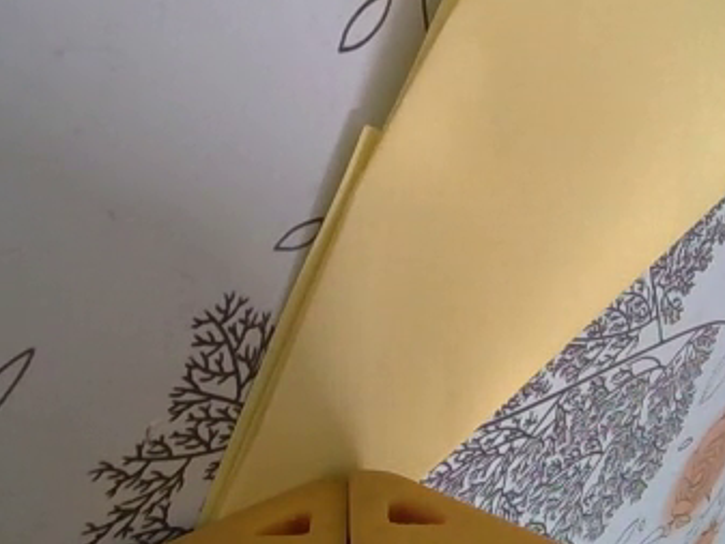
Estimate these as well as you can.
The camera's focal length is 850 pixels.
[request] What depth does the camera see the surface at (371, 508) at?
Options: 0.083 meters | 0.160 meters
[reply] 0.083 meters
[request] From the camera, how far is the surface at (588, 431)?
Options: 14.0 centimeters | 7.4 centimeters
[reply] 14.0 centimeters
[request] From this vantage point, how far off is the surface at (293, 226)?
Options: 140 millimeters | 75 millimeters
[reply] 75 millimeters
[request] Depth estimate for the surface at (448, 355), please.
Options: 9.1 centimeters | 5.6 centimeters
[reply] 9.1 centimeters
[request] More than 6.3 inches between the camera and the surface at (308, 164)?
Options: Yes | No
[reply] No
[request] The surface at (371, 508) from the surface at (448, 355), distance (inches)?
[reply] 0.7 inches.
